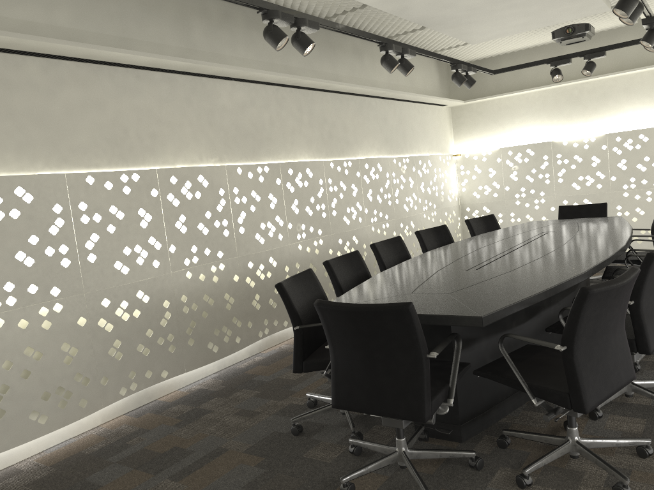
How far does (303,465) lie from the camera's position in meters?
2.45

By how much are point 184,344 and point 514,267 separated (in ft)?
6.78

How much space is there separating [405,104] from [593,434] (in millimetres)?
4625

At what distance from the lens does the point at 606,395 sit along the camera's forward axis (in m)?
2.02

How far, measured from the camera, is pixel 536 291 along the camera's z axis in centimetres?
233

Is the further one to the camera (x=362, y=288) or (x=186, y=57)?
(x=186, y=57)

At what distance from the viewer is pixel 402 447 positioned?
226 centimetres

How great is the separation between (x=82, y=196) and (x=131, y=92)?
76 cm

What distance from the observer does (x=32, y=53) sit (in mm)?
2876

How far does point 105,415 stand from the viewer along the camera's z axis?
10.5ft

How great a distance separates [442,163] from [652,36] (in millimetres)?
3271

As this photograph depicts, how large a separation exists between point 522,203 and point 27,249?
5709mm

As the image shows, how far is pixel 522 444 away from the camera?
95.0 inches

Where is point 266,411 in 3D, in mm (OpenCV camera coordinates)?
(-330, 912, 3094)

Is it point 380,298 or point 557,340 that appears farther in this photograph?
point 557,340

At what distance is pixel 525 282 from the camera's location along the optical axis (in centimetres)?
252

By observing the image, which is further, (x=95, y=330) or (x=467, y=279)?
(x=95, y=330)

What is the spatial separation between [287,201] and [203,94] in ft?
3.52

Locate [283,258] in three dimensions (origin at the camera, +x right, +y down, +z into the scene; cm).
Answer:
(-34, 10, 444)

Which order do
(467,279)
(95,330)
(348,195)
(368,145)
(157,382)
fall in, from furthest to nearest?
1. (368,145)
2. (348,195)
3. (157,382)
4. (95,330)
5. (467,279)

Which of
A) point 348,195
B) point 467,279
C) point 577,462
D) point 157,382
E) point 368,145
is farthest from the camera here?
point 368,145

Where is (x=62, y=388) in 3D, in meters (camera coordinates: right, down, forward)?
(-1.41, 0.76, 3.02)

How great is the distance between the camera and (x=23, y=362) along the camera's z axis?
2.80 metres
